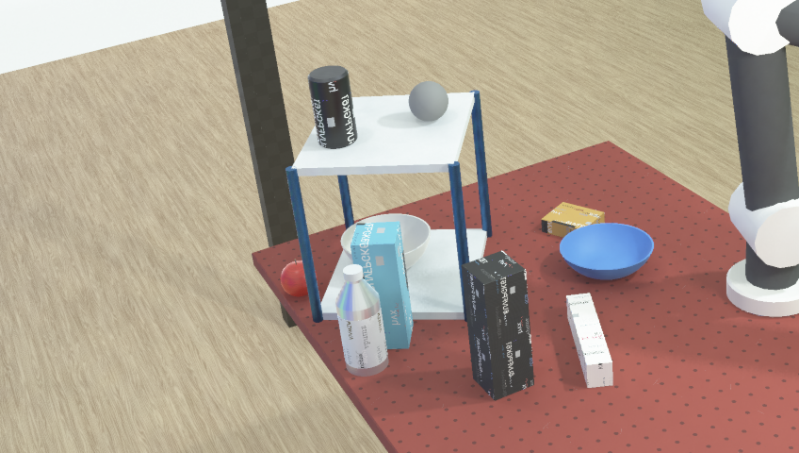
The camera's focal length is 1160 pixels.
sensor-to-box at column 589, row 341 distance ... 176 centimetres
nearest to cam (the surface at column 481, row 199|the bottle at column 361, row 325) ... The bottle at column 361, row 325
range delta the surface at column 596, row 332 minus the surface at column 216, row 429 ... -137 centimetres
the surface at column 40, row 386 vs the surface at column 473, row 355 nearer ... The surface at column 473, row 355
